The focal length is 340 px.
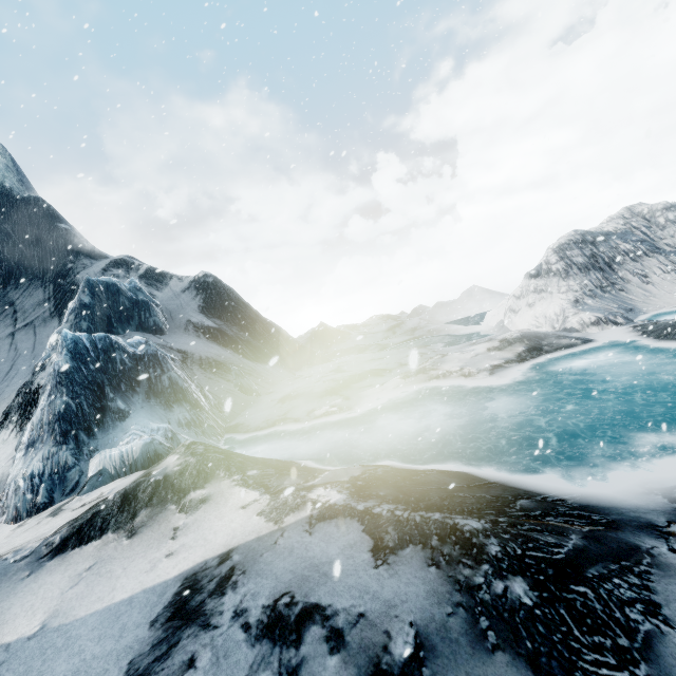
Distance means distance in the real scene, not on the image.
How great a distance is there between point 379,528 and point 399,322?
41.3 m

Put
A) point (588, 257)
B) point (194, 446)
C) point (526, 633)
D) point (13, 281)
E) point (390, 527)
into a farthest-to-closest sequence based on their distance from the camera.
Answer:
1. point (13, 281)
2. point (588, 257)
3. point (194, 446)
4. point (390, 527)
5. point (526, 633)

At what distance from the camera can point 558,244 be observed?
20453 millimetres

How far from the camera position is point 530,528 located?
145 inches

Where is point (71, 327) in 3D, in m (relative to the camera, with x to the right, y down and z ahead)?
(-15.56, -0.59, 19.72)

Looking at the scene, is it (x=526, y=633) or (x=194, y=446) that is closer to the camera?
(x=526, y=633)

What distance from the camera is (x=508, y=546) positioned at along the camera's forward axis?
341 centimetres

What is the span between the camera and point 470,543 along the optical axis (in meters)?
3.49

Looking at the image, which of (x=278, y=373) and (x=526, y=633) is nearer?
(x=526, y=633)

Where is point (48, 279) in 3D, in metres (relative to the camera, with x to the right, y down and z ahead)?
(-25.25, -5.11, 29.44)

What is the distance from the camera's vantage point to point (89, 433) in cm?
1222

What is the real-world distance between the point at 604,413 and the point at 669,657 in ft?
21.4

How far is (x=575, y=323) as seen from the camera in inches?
627

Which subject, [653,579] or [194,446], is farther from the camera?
[194,446]

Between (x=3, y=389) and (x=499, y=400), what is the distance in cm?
2405

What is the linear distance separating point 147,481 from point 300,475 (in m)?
3.50

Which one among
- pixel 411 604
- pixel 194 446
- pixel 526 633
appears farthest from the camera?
pixel 194 446

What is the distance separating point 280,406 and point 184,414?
4.10m

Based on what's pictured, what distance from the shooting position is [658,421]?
6.90 metres

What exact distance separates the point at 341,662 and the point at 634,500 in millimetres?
4463

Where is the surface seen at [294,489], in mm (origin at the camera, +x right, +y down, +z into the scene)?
(-793, 2743, 6117)

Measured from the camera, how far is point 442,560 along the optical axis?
3455 mm

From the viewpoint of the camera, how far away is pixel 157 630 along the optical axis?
396cm
